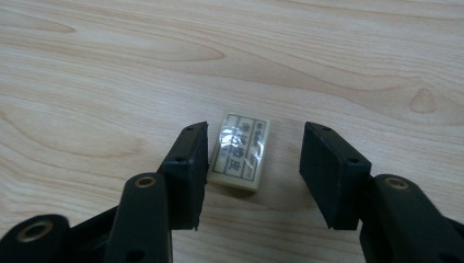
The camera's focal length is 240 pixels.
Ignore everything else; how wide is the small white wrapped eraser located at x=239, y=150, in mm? 21 millimetres.
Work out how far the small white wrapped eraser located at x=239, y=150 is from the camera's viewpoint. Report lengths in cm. 10.2 centimetres.
